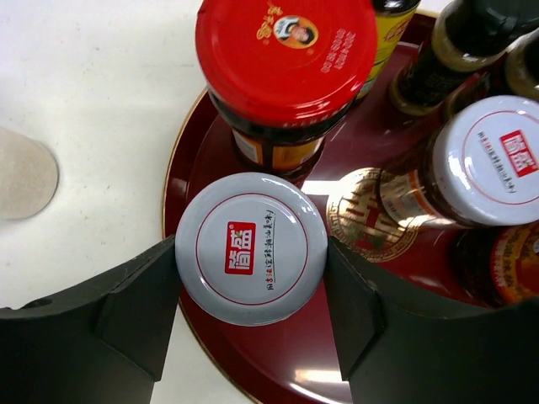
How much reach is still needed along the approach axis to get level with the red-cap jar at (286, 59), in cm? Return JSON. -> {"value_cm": 3.1}
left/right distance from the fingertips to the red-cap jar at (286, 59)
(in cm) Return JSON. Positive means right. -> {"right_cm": 1.3}
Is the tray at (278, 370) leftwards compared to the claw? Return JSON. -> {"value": false}
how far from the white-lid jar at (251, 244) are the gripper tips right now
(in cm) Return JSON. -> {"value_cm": 2.1}
